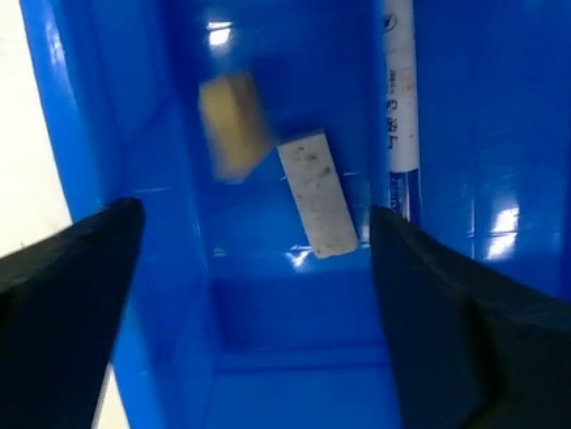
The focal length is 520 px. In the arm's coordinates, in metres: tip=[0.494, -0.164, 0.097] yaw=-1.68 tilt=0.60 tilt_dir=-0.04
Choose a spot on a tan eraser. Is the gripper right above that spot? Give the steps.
Tan eraser: at (229, 105)
Where the gripper would land: (266, 152)
Gap right in the picture ≈ -0.013 m
Gap up in the picture ≈ 0.021 m
Picture right, in the arm's axes = (cos(yaw), sin(yaw)) = (cos(-1.68), sin(-1.68)) = (-0.109, -0.994)
Picture up, in the arm's axes = (-sin(yaw), cos(yaw)) = (0.994, -0.109)
Move = gap right × picture right + gap up × picture up = -0.013 × (-0.109, -0.994) + 0.021 × (0.994, -0.109) = (0.022, 0.011) m
New position = tip + move = (0.494, -0.164) + (0.022, 0.011) = (0.516, -0.153) m
Length of the move = √(0.022² + 0.011²) = 0.025 m
Lined up (within 0.02 m)? 0.025 ≥ 0.02, so no
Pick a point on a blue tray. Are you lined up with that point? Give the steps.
Blue tray: at (552, 1)
Where the gripper would land: (266, 152)
Gap right in the picture ≈ 0.107 m
Gap up in the picture ≈ 0.060 m
Picture right, in the arm's axes = (cos(yaw), sin(yaw)) = (cos(-1.68), sin(-1.68)) = (-0.109, -0.994)
Picture up, in the arm's axes = (-sin(yaw), cos(yaw)) = (0.994, -0.109)
Move = gap right × picture right + gap up × picture up = 0.107 × (-0.109, -0.994) + 0.060 × (0.994, -0.109) = (0.048, -0.113) m
New position = tip + move = (0.494, -0.164) + (0.048, -0.113) = (0.542, -0.277) m
Length of the move = √(0.048² + (-0.113)²) = 0.123 m
Lined up (within 0.02 m)? 0.123 ≥ 0.02, so no
